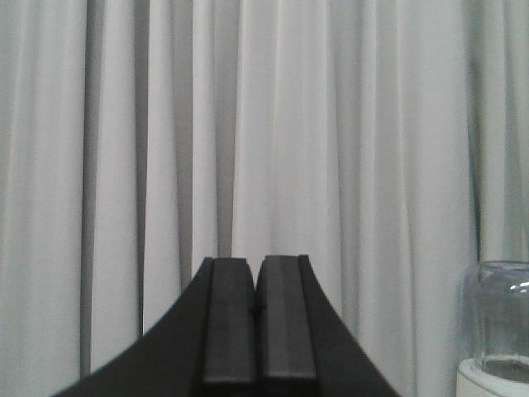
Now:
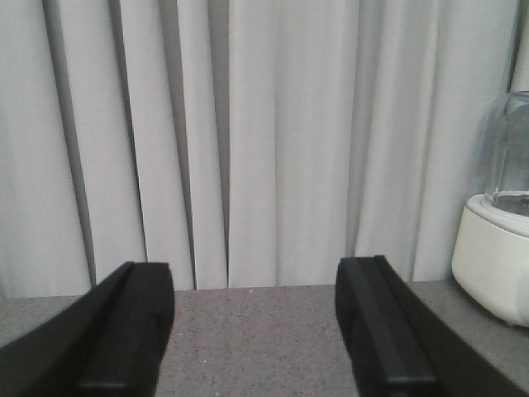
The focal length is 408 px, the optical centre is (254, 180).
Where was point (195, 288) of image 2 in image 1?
out of view
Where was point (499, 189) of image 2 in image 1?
[485, 353]
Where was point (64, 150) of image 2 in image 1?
[78, 312]
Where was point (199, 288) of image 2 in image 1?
out of view
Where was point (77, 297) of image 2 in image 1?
out of view
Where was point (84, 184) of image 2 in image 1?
[91, 346]
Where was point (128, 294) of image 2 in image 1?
on the gripper
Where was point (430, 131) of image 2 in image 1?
[414, 296]
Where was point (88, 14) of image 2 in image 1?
[119, 195]
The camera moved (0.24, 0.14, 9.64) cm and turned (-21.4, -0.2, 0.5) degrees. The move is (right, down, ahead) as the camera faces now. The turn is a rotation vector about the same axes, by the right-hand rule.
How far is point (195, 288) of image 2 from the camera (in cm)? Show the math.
Same point in image 1: out of view, so can't triangulate
Depth ≈ 77.1 cm
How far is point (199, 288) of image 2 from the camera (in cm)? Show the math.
Same point in image 1: out of view, so can't triangulate
Depth ≈ 76.9 cm
